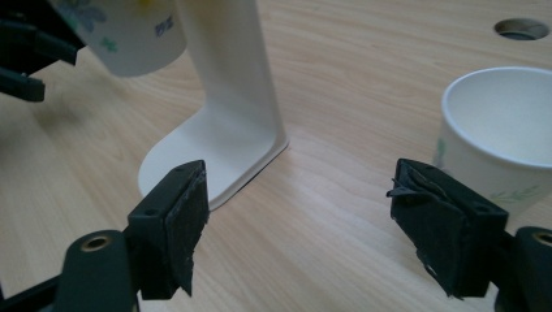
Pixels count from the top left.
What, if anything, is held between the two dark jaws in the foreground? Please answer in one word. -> Nothing
Is the stand at [224, 122] more distant from the camera than 500mm? -> no
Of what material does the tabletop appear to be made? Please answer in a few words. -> Light wood or wood-effect laminate
Find the distance between the loose cup at [500, 130] and the spot at [133, 33]. -> ~220mm
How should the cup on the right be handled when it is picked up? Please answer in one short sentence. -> It should be gripped gently by its sides to avoid crushing it.
Work out how far the stand at [224, 122] is from the point at [90, 159]. -> ~152mm
